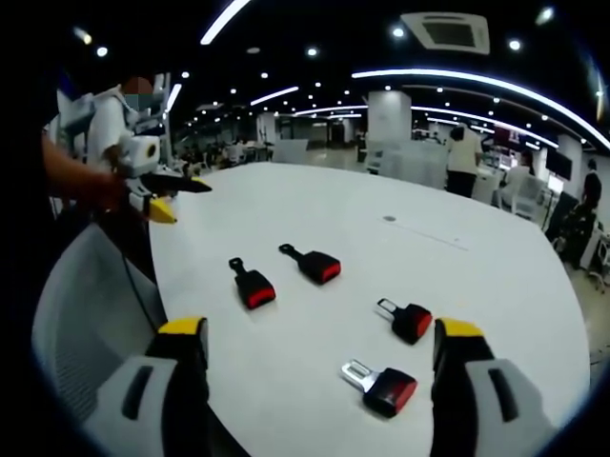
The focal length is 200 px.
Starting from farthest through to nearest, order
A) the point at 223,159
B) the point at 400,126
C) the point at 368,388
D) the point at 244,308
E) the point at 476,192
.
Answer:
the point at 223,159
the point at 400,126
the point at 476,192
the point at 244,308
the point at 368,388

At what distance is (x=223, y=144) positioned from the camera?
217.09 inches

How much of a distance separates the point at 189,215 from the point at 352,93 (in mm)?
6304

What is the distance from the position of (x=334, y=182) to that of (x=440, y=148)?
78.9cm

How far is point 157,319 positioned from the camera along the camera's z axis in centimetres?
24.8

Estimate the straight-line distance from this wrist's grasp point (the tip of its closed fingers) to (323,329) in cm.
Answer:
15.2

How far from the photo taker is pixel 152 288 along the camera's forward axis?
1.012 ft

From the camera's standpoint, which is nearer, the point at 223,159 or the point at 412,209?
the point at 412,209

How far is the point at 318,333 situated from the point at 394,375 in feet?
0.40

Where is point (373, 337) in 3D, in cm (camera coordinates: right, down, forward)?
(8.3, 14.4, 23.9)

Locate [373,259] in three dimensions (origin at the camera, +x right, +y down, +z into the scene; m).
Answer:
(0.127, 0.056, 0.403)

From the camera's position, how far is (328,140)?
5974 mm

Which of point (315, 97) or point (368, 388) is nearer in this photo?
point (368, 388)

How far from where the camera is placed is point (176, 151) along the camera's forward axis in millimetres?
4785

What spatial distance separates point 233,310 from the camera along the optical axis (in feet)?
0.94

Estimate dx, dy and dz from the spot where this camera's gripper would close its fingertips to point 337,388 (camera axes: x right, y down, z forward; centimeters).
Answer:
(2.5, 11.7, 5.1)

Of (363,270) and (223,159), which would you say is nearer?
(363,270)

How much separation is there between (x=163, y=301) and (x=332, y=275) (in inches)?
12.86

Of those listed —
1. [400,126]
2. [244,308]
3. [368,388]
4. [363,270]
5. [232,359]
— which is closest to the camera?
[368,388]

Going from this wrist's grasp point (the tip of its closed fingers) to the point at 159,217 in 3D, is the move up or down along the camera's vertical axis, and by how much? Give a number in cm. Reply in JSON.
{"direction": "up", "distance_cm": 8.3}

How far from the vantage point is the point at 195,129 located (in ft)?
16.00

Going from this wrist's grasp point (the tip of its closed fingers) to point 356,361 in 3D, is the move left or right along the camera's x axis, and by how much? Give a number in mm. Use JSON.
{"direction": "right", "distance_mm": 51}

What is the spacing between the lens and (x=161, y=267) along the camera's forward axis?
0.38 meters

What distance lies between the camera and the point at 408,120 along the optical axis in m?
4.66

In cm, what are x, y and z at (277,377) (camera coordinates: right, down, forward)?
(-4.1, 17.3, 19.1)

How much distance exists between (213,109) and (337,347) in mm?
6887

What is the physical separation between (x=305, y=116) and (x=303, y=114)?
0.10 m
